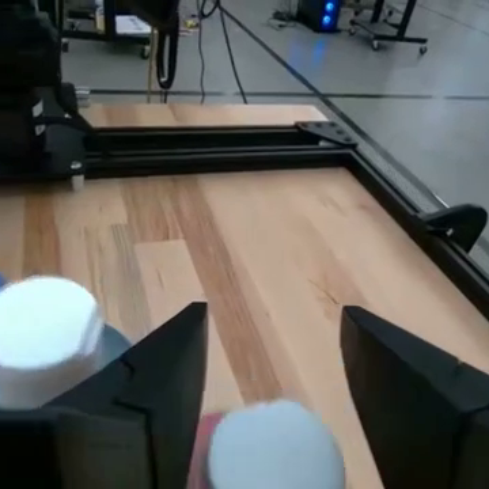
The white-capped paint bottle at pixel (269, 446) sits 0.032 m from the gripper's fingertips.
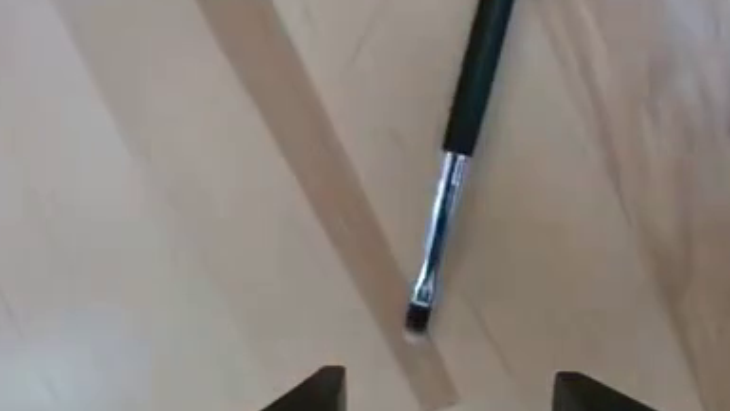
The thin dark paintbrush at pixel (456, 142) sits 0.047 m from the gripper's fingertips.
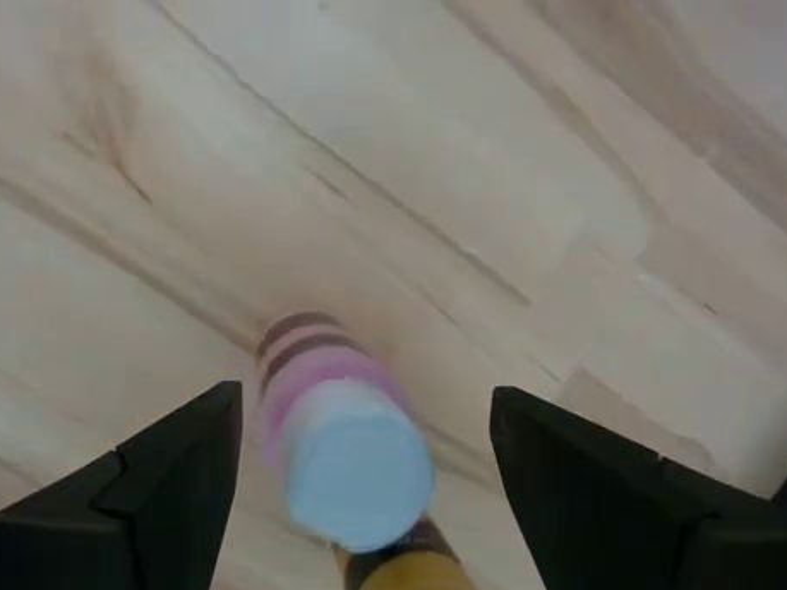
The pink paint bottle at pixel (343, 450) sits 0.017 m from the gripper's fingertips.
